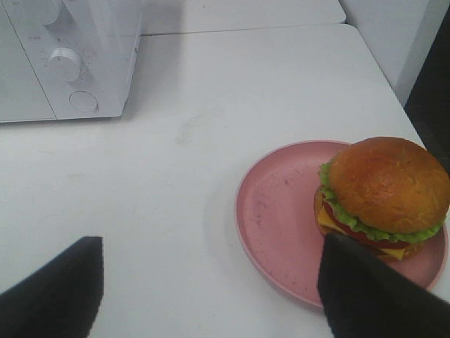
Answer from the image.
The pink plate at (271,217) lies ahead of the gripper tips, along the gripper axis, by 0.265 meters.
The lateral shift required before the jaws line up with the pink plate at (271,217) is 0.073 meters right.
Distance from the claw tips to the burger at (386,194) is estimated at 0.236 meters.
